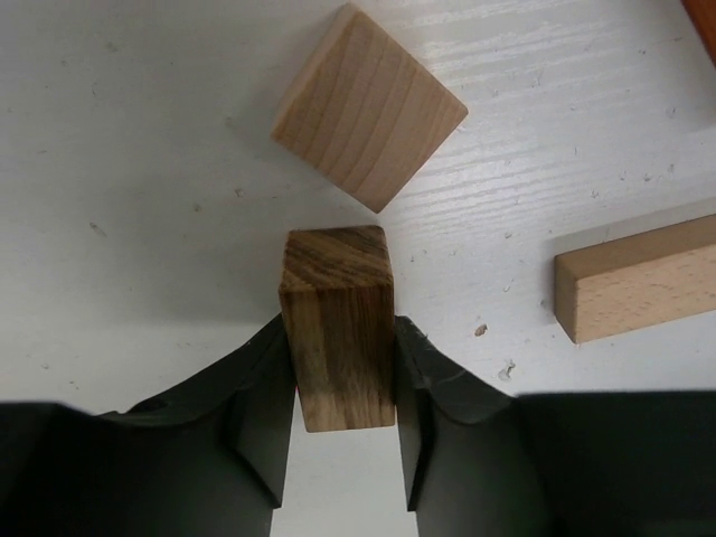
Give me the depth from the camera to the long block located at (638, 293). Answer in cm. 14.1 centimeters
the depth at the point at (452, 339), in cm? 16.4 centimeters
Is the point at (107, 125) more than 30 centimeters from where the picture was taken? no
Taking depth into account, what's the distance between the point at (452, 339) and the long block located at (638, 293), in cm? 6.3 centimeters
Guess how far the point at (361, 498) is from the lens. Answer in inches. 8.8 inches
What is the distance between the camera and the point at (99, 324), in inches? 5.8 inches
